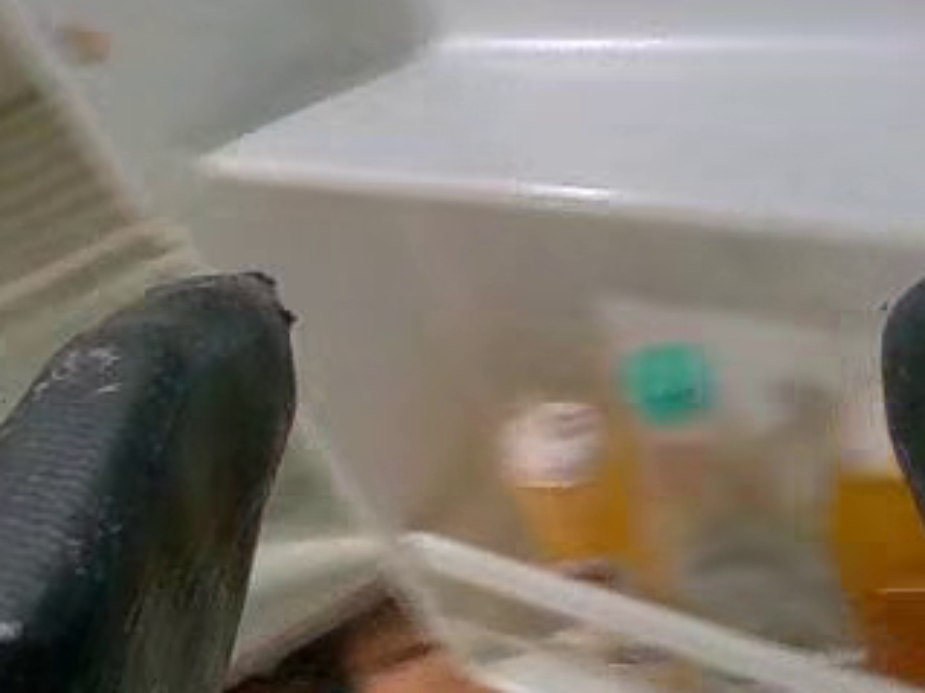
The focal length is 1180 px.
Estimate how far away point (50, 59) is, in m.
0.390
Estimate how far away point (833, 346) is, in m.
0.407
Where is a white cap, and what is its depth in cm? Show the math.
Location: (552, 439)
Edges: (553, 401), (553, 485)
Apparent span = 485 − 401 = 84 px
Actual span ≈ 3.5 cm
Distance from the camera = focal length × actual span / apparent span = 1180 × 3.5 / 84 = 49.2 cm
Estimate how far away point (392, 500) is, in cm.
53.8
